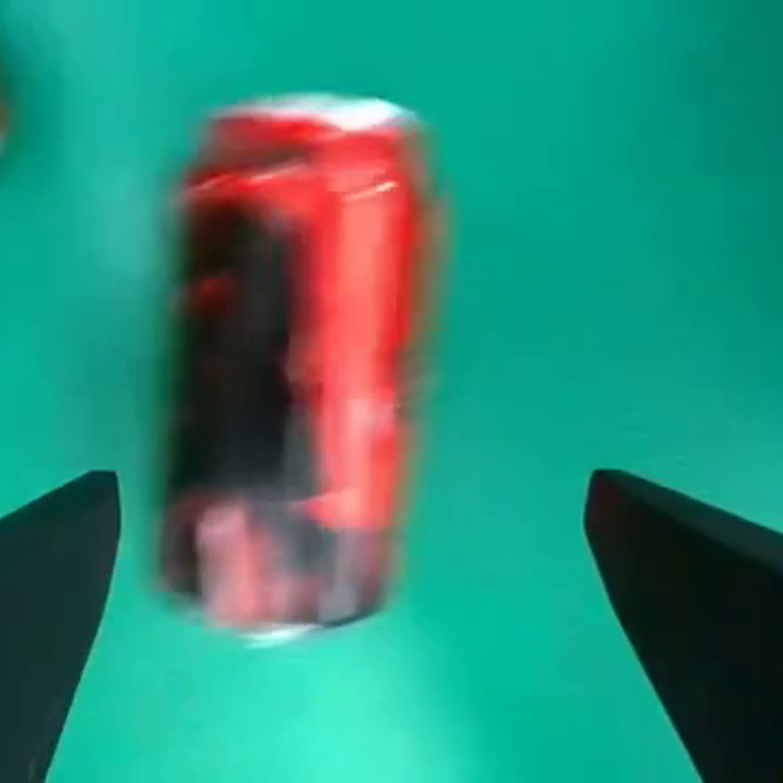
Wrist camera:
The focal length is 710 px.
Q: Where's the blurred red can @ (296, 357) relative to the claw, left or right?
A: Left.
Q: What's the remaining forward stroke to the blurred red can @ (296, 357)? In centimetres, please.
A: Around 4.5 centimetres.
